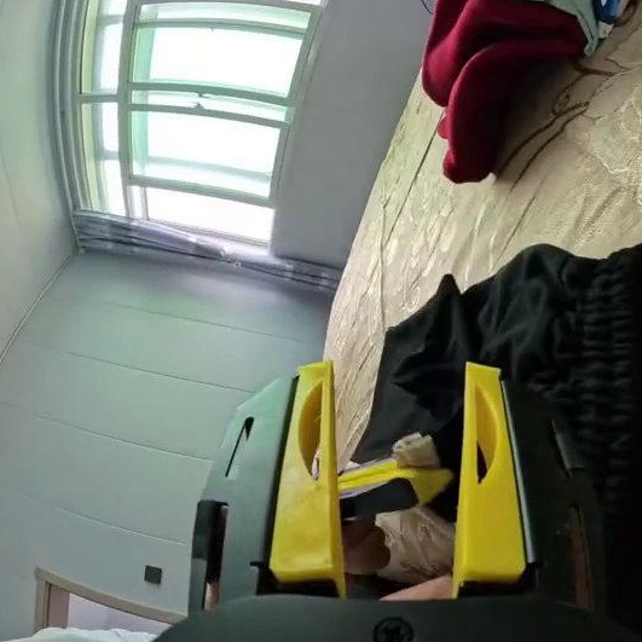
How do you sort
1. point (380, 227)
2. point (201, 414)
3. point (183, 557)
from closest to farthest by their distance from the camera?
point (380, 227) < point (183, 557) < point (201, 414)

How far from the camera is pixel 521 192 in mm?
448

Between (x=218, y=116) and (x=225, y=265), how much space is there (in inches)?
66.18

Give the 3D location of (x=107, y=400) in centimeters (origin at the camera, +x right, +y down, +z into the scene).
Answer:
(-225.3, 70.1, 315.6)

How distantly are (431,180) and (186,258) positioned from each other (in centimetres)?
359.5

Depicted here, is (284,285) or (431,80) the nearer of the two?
(431,80)

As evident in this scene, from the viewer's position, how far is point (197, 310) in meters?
3.824

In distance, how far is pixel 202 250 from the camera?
394.1cm

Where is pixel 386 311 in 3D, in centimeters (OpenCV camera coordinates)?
(21.6, -3.6, 113.0)

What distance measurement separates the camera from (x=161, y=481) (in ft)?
9.337

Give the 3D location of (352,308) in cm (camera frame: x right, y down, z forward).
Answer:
(17.0, -7.0, 188.0)

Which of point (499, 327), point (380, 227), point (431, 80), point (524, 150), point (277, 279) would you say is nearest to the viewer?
point (499, 327)

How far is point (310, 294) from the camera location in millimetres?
4130

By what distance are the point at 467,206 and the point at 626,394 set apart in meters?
0.595

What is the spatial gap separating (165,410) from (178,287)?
1456mm

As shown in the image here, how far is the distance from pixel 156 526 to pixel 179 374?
1.501m

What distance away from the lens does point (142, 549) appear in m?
2.489

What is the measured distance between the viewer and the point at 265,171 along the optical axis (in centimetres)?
334.0

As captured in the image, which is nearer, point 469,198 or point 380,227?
point 469,198

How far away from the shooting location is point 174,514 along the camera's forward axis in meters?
2.706

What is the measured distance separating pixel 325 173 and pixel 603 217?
3.102 meters

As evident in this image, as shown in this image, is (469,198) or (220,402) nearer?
(469,198)

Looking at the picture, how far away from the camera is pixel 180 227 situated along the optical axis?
402.3 cm
